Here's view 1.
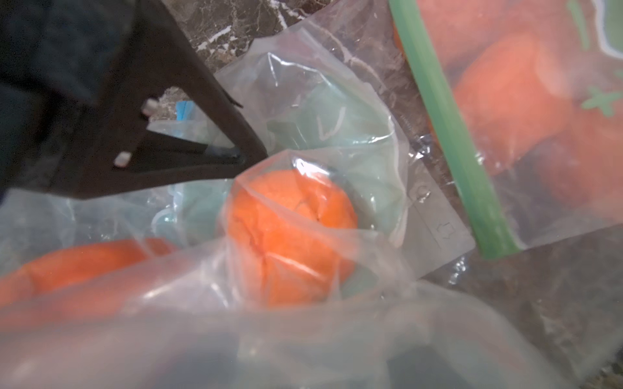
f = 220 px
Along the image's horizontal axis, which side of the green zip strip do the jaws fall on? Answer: left
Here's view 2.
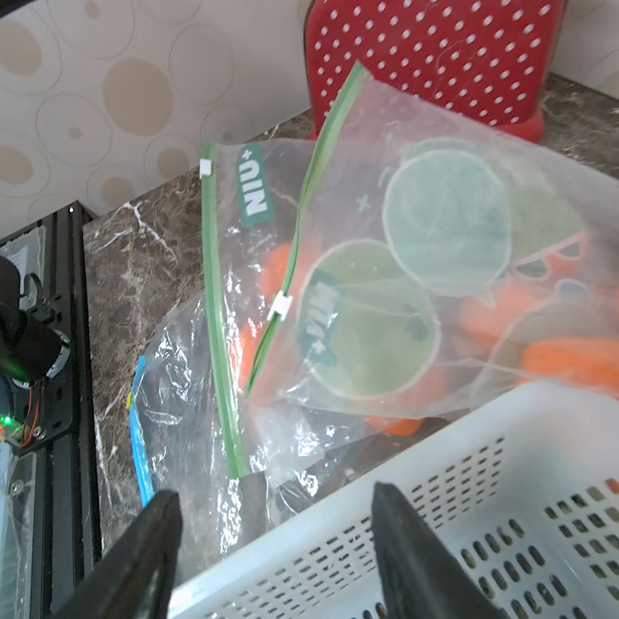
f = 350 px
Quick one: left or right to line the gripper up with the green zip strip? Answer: left
